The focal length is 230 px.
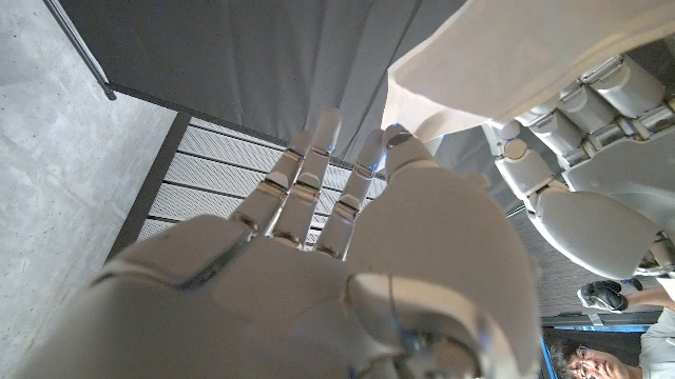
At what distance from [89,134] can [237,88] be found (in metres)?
0.615

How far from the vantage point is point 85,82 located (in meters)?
0.760

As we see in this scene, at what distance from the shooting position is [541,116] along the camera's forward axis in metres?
0.168

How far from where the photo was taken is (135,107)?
1.028m

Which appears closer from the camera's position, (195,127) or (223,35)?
(223,35)

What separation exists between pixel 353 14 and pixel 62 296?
1.305m

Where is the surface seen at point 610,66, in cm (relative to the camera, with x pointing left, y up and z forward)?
(-15.6, 7.0, 13.6)

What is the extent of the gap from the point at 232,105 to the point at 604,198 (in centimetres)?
79.6

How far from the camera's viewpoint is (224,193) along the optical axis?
1.338m

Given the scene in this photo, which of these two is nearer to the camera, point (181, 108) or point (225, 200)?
point (181, 108)

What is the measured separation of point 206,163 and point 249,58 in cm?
96.6

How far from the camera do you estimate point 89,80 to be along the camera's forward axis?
30.25 inches

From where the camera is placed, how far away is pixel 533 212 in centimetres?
15.9

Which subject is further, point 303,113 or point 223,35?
point 303,113

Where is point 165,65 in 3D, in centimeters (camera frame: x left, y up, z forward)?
(47.2, 32.7, 62.6)

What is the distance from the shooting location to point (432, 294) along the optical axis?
5.0 centimetres

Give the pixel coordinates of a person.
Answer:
(591, 357)

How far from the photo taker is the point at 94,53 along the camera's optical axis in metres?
0.619
